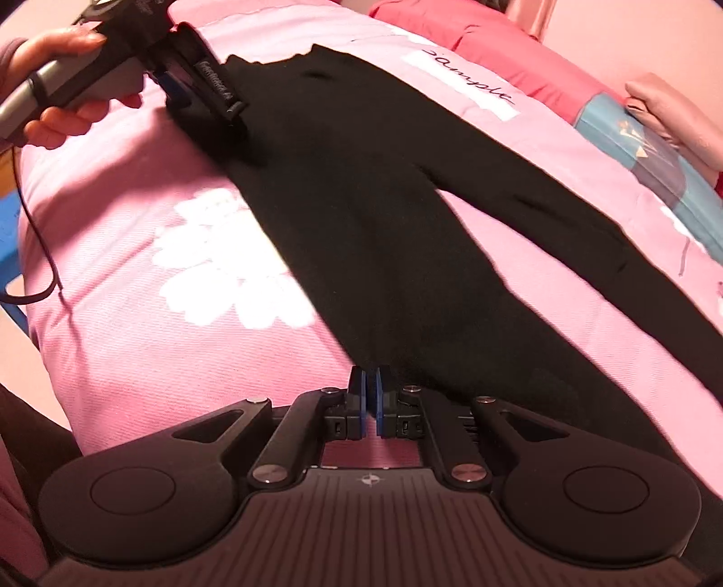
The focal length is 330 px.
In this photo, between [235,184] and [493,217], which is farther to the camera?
[493,217]

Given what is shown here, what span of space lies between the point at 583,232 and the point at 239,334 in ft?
1.015

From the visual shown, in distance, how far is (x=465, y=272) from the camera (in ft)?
0.690

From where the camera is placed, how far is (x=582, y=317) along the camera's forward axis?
225mm

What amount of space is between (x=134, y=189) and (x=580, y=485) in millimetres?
303

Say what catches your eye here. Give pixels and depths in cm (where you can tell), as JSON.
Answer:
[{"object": "pants", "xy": [384, 225], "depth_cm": 21.9}, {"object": "black cable", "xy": [53, 267]}]

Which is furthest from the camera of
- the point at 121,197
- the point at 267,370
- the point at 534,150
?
the point at 534,150

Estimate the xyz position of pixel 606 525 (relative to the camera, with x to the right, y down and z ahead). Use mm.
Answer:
(39, 38, 34)

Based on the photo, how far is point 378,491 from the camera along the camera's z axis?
0.052 metres

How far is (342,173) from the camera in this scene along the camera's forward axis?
24.3 cm

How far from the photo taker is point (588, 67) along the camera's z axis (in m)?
0.924

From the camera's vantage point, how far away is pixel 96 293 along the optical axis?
16.1 centimetres

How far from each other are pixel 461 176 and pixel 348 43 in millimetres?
351

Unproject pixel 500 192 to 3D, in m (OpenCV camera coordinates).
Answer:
(0.123, -0.095, 0.289)

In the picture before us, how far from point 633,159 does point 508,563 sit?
943mm

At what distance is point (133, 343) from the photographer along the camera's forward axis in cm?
15.1

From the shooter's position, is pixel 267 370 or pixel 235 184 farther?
pixel 235 184

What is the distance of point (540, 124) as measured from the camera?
0.390m
